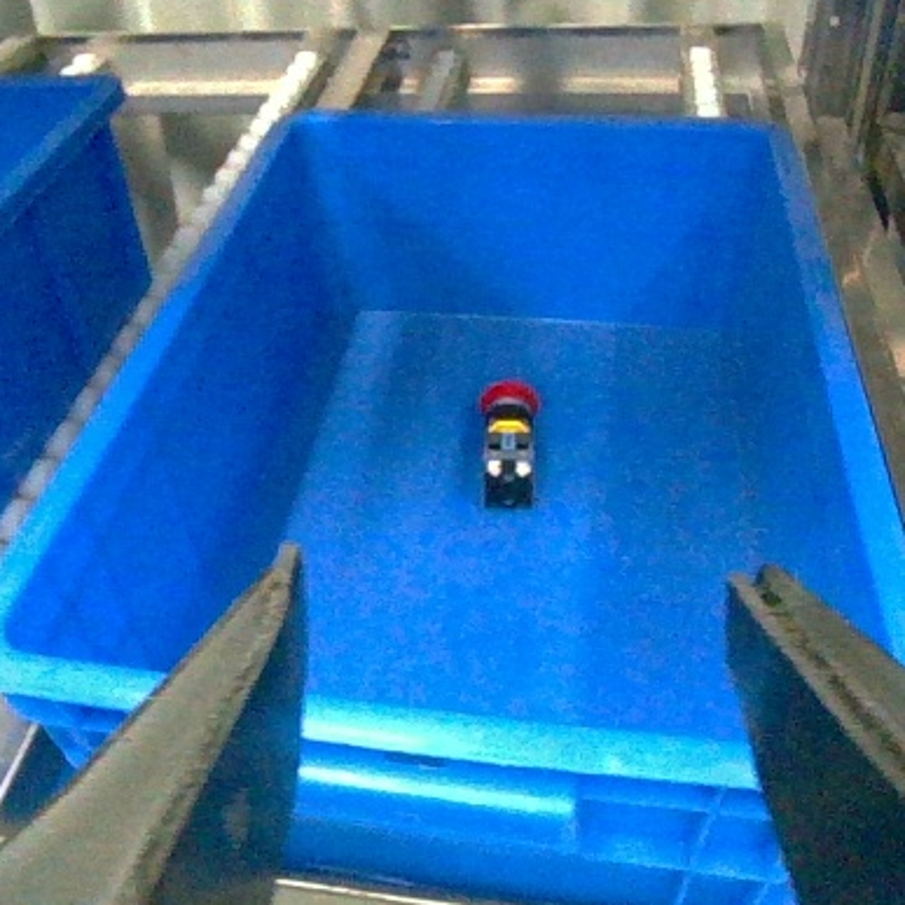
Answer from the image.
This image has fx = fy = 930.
The blue box at pixel (524, 733) is positioned to the gripper's right.
The up/down offset of the blue box at pixel (524, 733) from the tool axis, in the end effector's frame, is 15.8 centimetres down.
